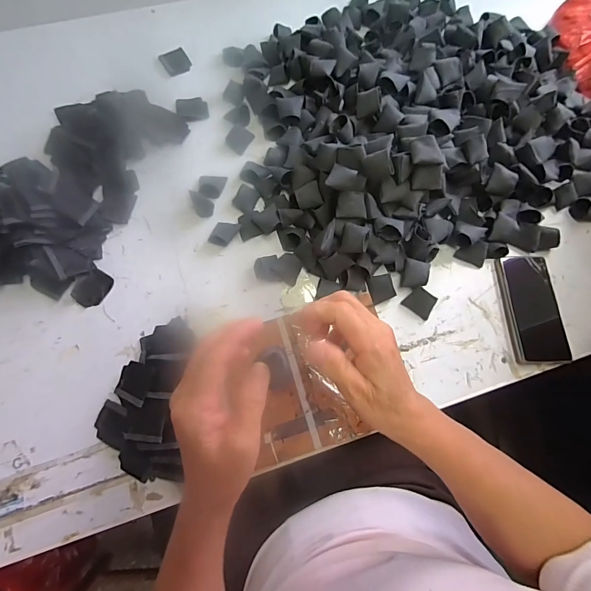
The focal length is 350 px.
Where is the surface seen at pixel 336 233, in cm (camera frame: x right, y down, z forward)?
(5.7, -8.7, 48.8)

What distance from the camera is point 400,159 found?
0.47 metres

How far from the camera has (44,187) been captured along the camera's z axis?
1.608 feet

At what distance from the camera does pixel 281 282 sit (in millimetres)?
515

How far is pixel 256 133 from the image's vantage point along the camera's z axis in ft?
1.97

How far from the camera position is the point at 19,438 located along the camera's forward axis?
0.44 meters

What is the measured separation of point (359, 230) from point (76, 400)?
0.44 meters

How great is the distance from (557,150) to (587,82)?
19.2 cm

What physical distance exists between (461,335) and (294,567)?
359 mm

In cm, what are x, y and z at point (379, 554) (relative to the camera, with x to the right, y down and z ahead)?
(7.5, 23.1, 31.1)

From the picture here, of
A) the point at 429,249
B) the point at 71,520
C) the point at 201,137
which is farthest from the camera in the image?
the point at 201,137

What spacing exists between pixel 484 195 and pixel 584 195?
194mm

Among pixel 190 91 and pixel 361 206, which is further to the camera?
pixel 190 91

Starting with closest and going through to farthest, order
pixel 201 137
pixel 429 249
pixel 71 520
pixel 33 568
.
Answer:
pixel 71 520, pixel 429 249, pixel 201 137, pixel 33 568

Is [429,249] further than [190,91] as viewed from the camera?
No

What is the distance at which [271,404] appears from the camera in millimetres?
452

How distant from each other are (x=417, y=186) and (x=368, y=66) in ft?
0.76

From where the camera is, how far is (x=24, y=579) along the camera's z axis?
0.84 m

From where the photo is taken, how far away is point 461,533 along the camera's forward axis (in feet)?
1.24

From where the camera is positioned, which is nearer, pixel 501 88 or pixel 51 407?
pixel 51 407

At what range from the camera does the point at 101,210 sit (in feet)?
1.73

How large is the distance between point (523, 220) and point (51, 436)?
0.74 metres

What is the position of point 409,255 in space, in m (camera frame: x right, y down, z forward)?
(0.171, -0.060, 0.521)
